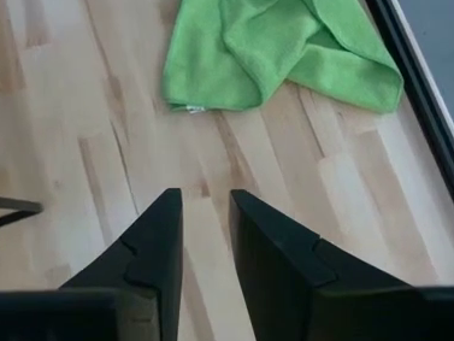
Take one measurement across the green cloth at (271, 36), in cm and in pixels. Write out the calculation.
Physical size ≈ 25.6 cm
Opposite edges: (173, 36), (379, 38)
Size in pixels = √((379 - 173)² + (38 - 36)²) = 206 px
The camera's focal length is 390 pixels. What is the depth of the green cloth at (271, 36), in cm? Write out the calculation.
Depth = focal length · physical size / size in pixels = 390 · 25.6 / 206 = 48.5 cm
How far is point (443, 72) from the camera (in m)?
1.481
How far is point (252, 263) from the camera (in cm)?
8.8
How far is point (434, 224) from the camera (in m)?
0.454
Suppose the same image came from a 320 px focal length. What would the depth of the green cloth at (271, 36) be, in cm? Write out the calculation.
Depth = focal length · physical size / size in pixels = 320 · 25.6 / 206 = 39.8 cm
